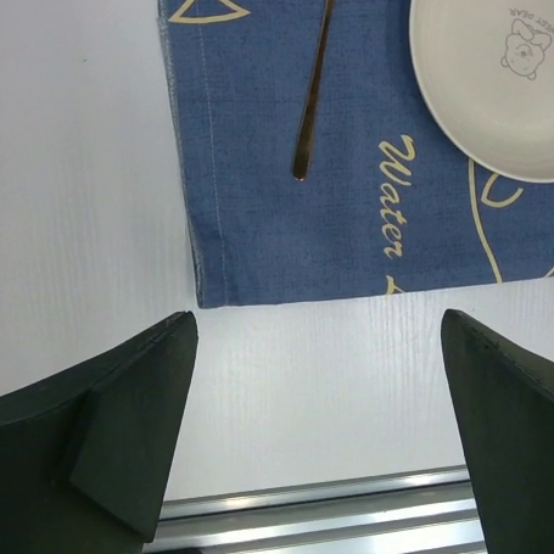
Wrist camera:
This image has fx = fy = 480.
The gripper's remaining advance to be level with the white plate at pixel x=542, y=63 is 25.2 cm.
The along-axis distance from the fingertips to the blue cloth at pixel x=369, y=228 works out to 15.4 cm.
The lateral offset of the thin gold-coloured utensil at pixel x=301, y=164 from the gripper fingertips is 1.1 cm to the left.
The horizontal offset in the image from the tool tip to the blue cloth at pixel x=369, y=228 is 3.6 cm to the right.
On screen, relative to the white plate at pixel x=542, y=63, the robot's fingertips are lower.
